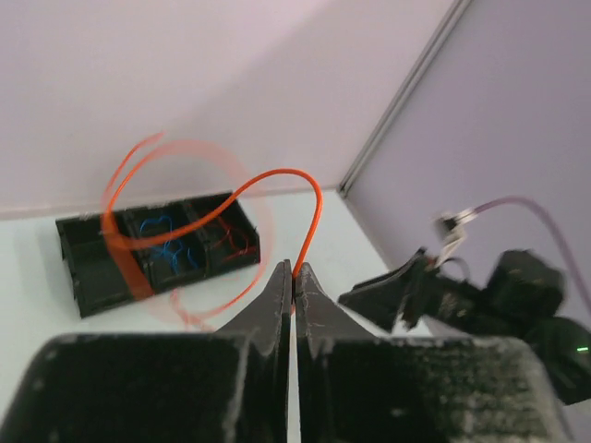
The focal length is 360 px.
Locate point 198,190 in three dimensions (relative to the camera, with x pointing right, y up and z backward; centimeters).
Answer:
(-25.8, 8.7, -92.4)

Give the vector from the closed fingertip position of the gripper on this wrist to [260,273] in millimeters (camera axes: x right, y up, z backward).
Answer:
(-86, -96, -686)

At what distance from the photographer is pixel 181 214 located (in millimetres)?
776

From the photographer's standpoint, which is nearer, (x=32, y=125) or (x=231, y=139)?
(x=32, y=125)

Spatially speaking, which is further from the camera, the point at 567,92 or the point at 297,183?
the point at 297,183

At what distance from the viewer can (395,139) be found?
103.0 cm

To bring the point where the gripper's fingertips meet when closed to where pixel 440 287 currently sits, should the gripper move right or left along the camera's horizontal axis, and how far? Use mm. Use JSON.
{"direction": "right", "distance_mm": 172}

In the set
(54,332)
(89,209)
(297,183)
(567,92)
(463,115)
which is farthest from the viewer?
(297,183)

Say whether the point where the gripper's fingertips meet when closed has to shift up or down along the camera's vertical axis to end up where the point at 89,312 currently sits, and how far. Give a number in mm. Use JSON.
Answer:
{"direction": "down", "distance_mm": 134}

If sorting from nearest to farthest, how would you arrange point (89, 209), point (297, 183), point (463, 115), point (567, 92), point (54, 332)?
point (54, 332) → point (567, 92) → point (89, 209) → point (463, 115) → point (297, 183)

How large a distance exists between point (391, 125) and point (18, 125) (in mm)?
863

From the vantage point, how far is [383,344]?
3.4 cm

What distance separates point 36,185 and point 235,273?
42.9 centimetres

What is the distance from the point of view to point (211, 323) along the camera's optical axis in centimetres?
71.3

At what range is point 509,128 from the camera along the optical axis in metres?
0.773

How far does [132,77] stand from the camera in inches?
24.44

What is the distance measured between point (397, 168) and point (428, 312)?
0.669 m

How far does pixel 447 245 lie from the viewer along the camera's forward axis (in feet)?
1.455

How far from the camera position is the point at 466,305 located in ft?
1.410

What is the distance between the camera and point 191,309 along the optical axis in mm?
717

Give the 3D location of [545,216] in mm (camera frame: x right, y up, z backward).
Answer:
(509, 16, -737)

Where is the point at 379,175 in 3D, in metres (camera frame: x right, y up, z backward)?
(0.245, 0.148, -1.101)

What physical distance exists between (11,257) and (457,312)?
752 mm

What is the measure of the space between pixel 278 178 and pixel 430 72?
0.485 meters

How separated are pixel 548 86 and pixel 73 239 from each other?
0.975 metres

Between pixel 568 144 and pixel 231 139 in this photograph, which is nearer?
pixel 568 144

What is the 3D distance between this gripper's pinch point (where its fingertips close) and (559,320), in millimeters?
398
